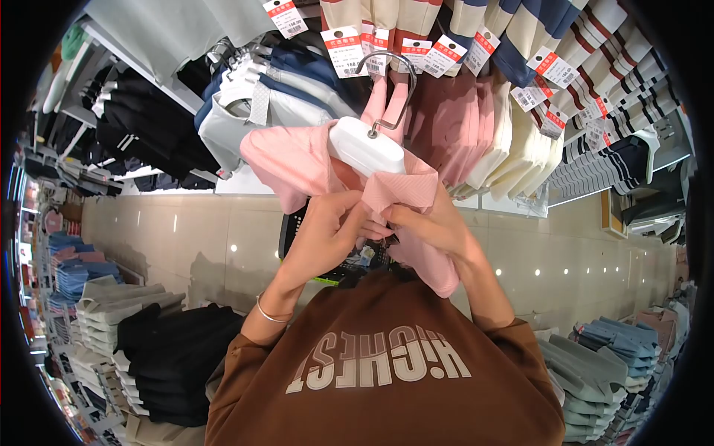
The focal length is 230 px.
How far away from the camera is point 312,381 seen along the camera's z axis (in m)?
0.190

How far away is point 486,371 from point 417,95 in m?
0.914

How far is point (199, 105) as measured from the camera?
527 mm

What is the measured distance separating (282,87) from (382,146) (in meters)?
0.411

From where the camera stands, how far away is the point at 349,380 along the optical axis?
0.600 feet

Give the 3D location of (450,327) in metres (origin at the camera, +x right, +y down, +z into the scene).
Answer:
(0.135, 0.138, 0.276)

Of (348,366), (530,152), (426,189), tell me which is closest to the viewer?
(348,366)

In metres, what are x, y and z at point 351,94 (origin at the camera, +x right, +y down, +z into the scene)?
(-0.007, -0.406, 0.605)

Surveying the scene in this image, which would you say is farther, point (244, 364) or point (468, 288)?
point (468, 288)

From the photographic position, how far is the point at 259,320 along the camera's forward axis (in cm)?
27.7

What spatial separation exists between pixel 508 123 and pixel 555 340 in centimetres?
132.2

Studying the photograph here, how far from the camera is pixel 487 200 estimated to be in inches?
49.99

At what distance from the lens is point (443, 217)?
0.240 m

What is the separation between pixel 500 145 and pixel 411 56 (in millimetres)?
322

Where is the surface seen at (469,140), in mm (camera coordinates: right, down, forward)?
(272, -205, 454)

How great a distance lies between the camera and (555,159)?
0.435 metres

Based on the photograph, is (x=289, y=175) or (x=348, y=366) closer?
(x=348, y=366)

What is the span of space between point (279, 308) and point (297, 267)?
0.087 metres

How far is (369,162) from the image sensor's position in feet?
0.797

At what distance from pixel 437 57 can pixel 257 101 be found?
39.9cm

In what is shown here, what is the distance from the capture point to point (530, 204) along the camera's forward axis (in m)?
1.204

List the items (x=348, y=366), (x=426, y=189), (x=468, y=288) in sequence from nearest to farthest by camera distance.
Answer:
(x=348, y=366)
(x=426, y=189)
(x=468, y=288)

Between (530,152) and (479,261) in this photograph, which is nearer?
(479,261)
